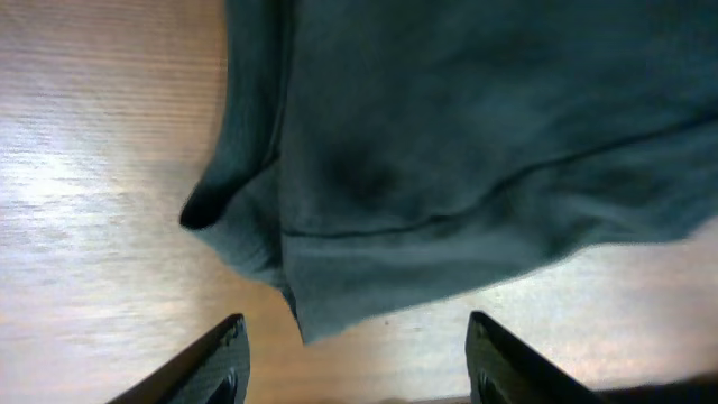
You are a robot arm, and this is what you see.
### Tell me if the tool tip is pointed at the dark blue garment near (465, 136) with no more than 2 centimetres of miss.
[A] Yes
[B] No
[B] No

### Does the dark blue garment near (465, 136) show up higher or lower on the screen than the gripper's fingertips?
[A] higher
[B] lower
[A] higher

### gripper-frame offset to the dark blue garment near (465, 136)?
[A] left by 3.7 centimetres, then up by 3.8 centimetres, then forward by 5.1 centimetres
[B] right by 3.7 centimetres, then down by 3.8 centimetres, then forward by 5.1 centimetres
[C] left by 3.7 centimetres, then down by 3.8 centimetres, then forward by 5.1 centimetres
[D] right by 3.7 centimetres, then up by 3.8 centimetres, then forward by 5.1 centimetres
[D] right by 3.7 centimetres, then up by 3.8 centimetres, then forward by 5.1 centimetres

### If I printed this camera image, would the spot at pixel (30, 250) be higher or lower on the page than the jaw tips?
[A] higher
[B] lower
[A] higher

